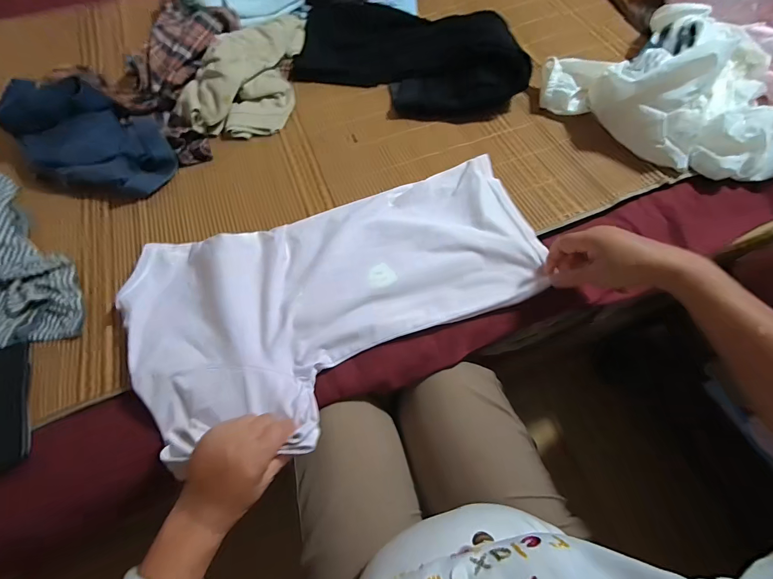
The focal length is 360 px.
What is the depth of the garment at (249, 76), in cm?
68.0
